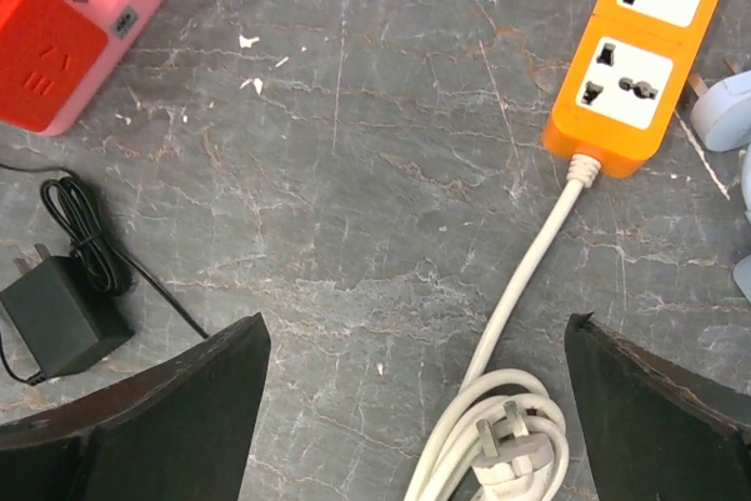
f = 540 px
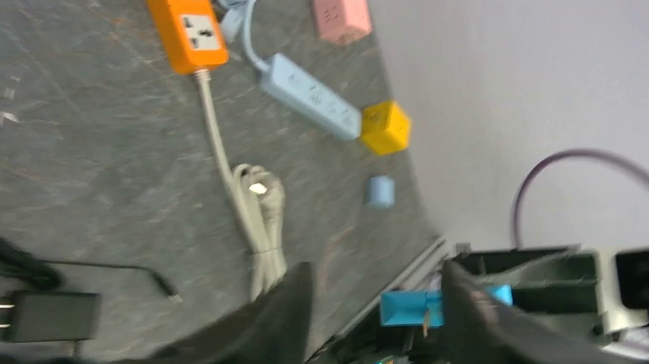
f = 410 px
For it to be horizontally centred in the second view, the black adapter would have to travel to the right.
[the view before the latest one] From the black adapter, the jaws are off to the right as seen in the photo.
